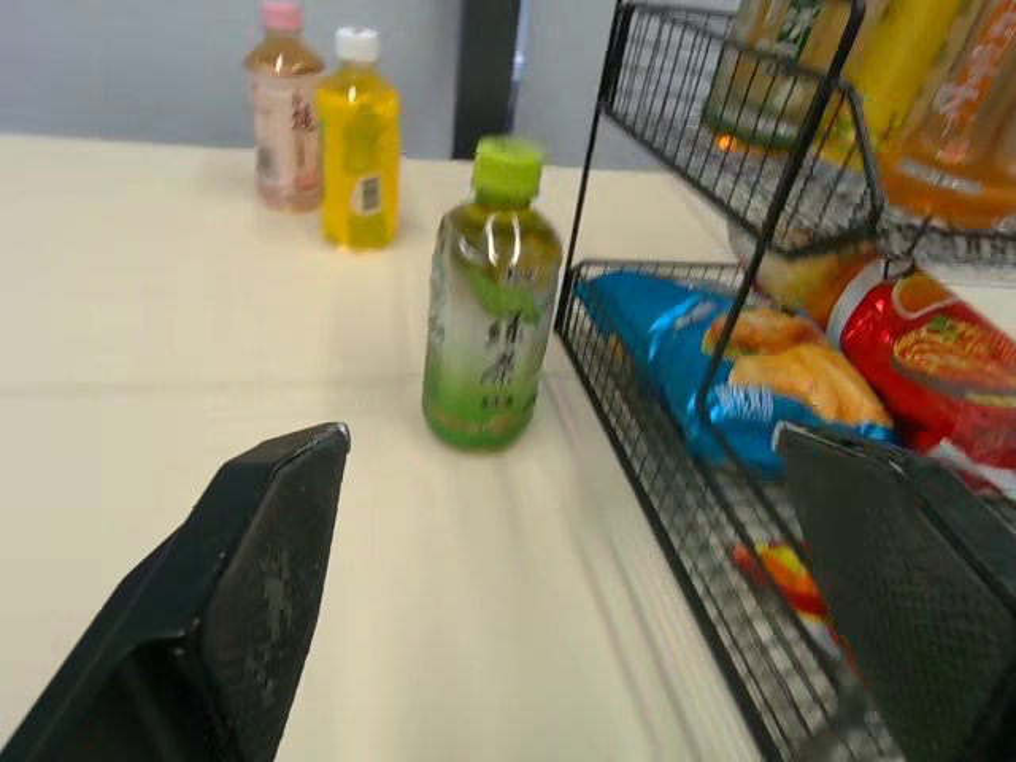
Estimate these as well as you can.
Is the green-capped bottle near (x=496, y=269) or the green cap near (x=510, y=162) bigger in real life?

green-capped bottle

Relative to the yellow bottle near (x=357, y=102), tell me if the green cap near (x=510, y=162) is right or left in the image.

right

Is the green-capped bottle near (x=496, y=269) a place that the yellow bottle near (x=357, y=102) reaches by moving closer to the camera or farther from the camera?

closer

